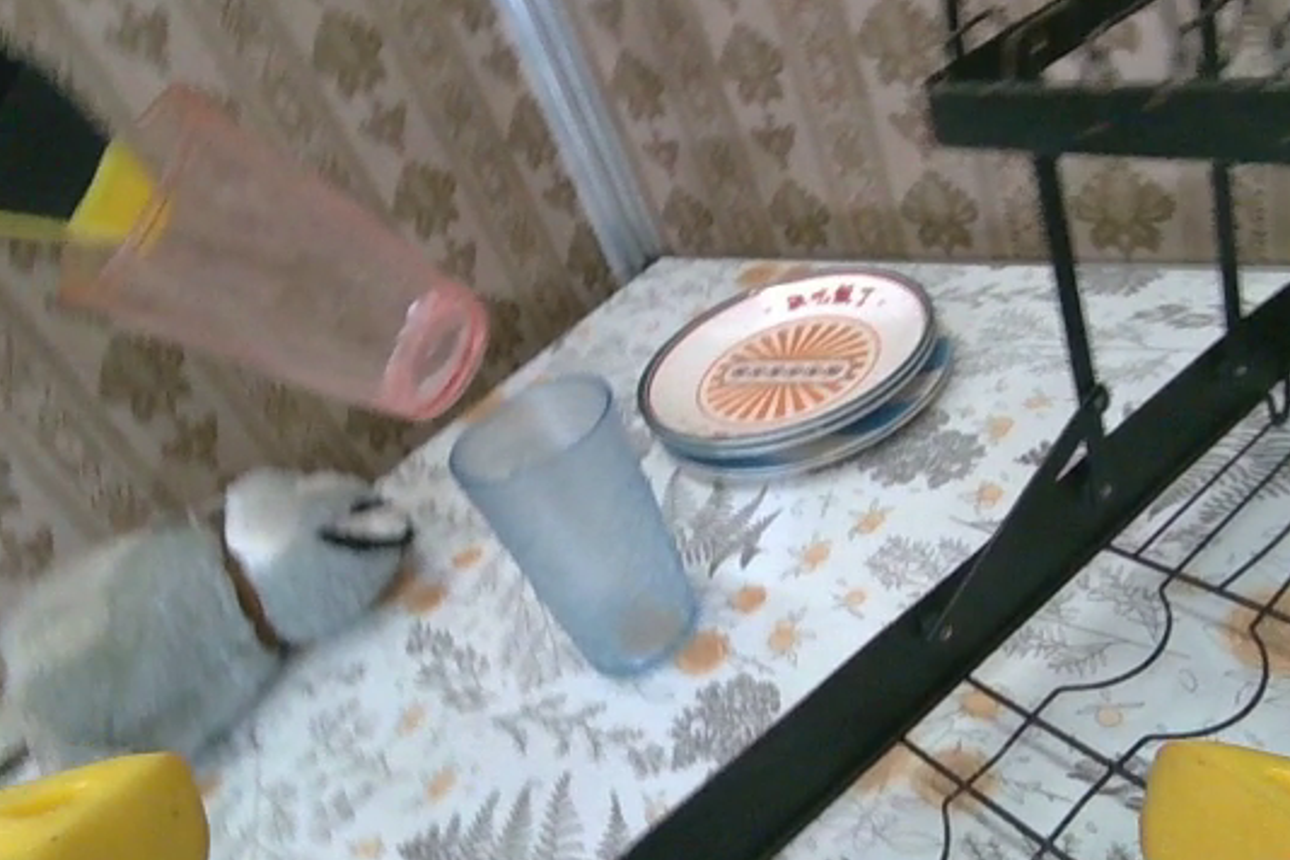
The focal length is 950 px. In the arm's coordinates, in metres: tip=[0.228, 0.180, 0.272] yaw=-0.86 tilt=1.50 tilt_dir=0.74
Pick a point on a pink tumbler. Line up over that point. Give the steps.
Pink tumbler: at (250, 262)
Spot straight below the gripper: below the image
Gap right in the image: about -0.149 m
Gap up in the image: about 0.263 m
Image right, in the arm's axes = (cos(yaw), sin(yaw)) = (cos(-0.86), sin(-0.86)) = (0.652, -0.758)
Image up, in the arm's axes = (-sin(yaw), cos(yaw)) = (0.758, 0.652)
Move = gap right * image right + gap up * image up = -0.149 * (0.652, -0.758) + 0.263 * (0.758, 0.652) = (0.102, 0.284) m
New position = tip + move = (0.228, 0.180) + (0.102, 0.284) = (0.330, 0.464) m
Length of the move = sqrt(0.102^2 + 0.284^2) = 0.302 m
Lined up before moving (within 0.02 m)? 0.302 >= 0.02, so no
